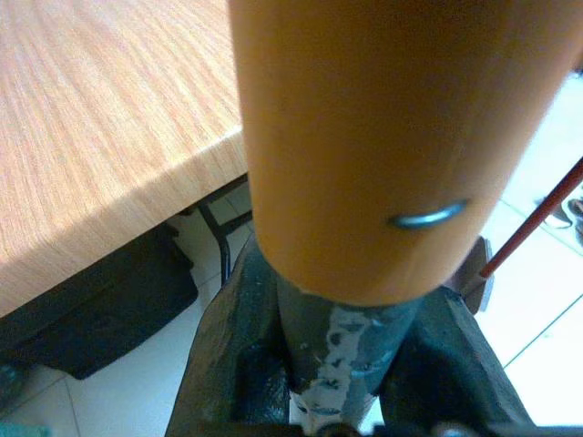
### quick q: the spot at (321, 95) farther from cam than the spot at (543, 303)? Reply YES or NO.
NO.

### From the camera's point of view, which is nearer: the spot at (187, 92) or the spot at (553, 23)?
The spot at (553, 23).

### Can you tell if the spot at (56, 221) is closer to the camera than the spot at (541, 313)? Reply YES or NO.
YES.

